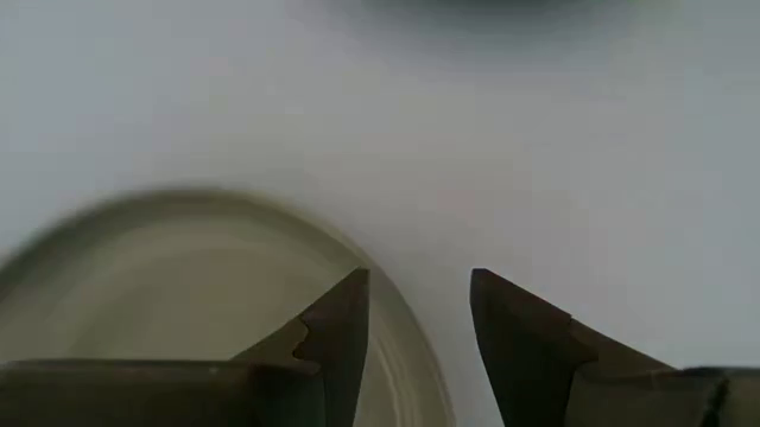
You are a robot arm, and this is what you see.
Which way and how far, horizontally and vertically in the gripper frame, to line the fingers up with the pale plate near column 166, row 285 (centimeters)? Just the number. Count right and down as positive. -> (-10.0, 2.5)
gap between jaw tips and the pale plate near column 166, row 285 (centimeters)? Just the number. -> 11.1
